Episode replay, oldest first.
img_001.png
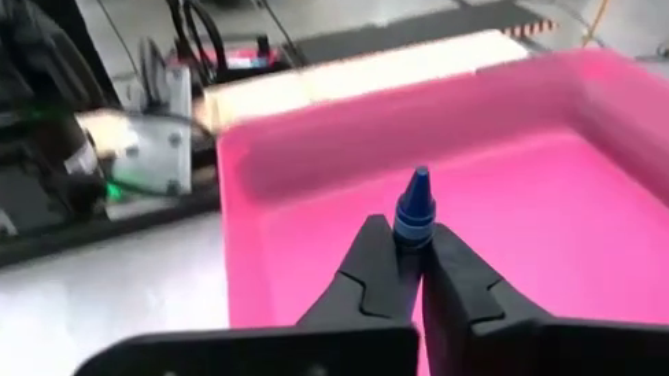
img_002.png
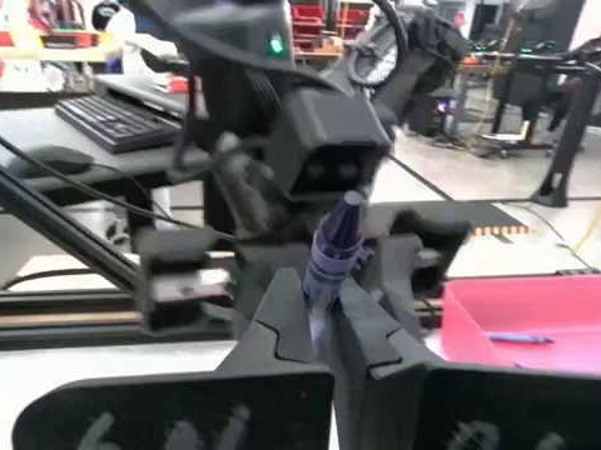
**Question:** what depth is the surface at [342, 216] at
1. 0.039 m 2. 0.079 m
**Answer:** 2

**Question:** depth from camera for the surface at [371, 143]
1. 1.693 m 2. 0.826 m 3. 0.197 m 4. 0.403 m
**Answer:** 3

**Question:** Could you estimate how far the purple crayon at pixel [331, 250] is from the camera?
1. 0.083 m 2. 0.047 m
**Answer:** 1

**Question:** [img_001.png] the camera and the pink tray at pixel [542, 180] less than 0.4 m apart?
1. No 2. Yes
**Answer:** 2

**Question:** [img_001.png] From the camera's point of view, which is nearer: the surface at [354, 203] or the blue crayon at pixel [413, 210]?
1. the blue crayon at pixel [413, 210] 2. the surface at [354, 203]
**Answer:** 1

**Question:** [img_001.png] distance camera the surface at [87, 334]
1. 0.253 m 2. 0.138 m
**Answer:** 1

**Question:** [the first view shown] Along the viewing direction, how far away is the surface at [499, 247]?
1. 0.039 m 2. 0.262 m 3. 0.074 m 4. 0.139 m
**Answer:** 2

